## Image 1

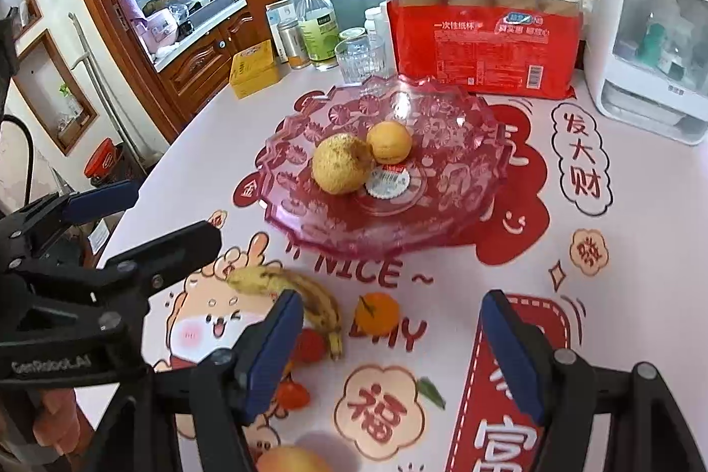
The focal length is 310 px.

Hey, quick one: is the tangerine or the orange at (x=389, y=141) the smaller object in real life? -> The tangerine
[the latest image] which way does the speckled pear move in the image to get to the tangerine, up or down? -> Down
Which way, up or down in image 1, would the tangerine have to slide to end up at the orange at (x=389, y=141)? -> Up
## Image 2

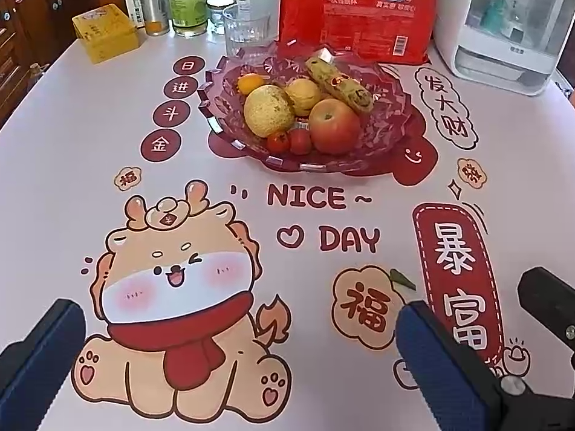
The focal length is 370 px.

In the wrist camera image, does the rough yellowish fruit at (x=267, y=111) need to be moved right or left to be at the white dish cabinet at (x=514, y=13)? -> Right
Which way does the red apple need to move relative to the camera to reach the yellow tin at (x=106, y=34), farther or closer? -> Farther
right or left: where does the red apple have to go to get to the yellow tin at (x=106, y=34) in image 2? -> Left
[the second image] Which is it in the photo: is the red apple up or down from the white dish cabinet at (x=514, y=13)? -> Down
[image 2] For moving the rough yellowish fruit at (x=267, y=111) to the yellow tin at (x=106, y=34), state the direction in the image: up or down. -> Up
